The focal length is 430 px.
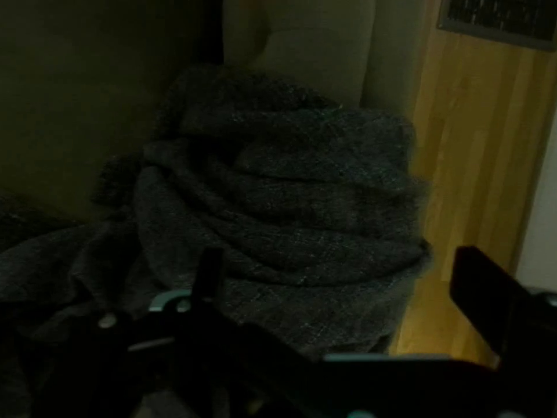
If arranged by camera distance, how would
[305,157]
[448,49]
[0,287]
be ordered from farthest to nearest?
1. [448,49]
2. [0,287]
3. [305,157]

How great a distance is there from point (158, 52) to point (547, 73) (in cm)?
120.9

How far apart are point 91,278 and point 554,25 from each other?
1.402 metres

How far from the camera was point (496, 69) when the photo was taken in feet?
4.037

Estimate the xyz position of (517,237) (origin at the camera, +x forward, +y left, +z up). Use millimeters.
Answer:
(1401, -765, -91)

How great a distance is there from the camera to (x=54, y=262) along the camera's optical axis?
0.527 metres

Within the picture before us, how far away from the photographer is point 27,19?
50.0cm

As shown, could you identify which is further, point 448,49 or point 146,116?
point 448,49

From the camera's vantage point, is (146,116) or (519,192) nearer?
(146,116)

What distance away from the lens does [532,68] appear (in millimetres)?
1267

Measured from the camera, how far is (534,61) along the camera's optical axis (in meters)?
1.263

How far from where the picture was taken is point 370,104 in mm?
438

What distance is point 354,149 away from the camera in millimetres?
396

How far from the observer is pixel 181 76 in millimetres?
515

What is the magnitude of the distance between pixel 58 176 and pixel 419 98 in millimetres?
958

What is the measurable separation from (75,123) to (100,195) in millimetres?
99

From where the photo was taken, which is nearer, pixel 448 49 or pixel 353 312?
pixel 353 312

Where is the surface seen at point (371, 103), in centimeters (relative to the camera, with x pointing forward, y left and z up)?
(43.8, -9.4, 10.7)

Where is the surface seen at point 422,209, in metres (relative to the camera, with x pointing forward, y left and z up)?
(0.465, -0.154, 0.000)

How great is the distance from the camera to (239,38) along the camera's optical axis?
20.33 inches

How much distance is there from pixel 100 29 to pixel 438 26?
3.059ft

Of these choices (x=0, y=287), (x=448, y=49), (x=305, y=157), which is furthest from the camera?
(x=448, y=49)

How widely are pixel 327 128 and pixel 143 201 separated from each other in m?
0.235
